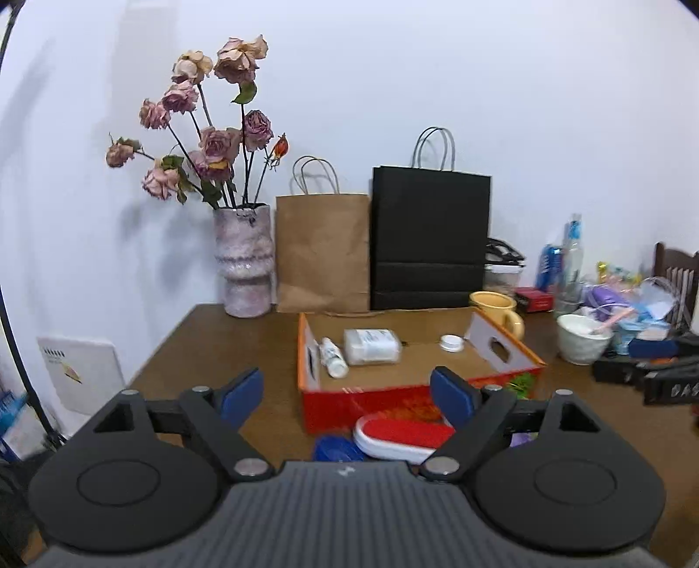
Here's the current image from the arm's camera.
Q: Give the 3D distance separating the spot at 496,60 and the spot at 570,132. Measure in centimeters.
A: They're about 29.7 centimeters apart.
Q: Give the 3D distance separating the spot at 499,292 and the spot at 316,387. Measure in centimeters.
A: They're about 52.7 centimeters apart.
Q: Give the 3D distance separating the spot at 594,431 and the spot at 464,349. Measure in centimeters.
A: They're about 53.5 centimeters apart.
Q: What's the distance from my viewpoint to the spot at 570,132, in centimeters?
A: I'd estimate 69.1 centimeters.
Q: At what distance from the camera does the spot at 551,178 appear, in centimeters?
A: Looks like 73.7 centimeters.
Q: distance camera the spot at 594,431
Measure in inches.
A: Around 2.6 inches.
